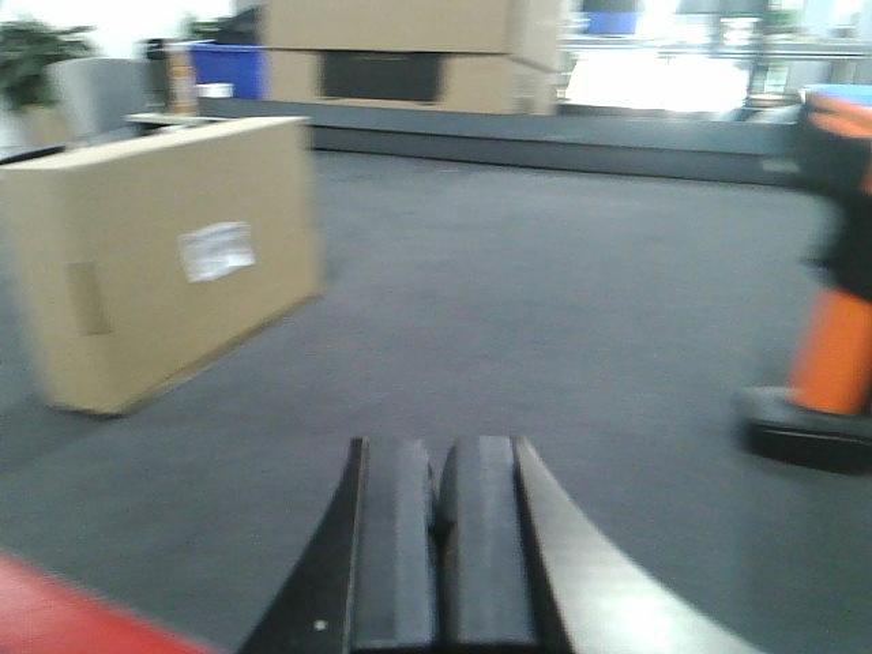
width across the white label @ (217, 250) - 4.3 centimeters
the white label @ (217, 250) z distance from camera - 52.1 centimeters
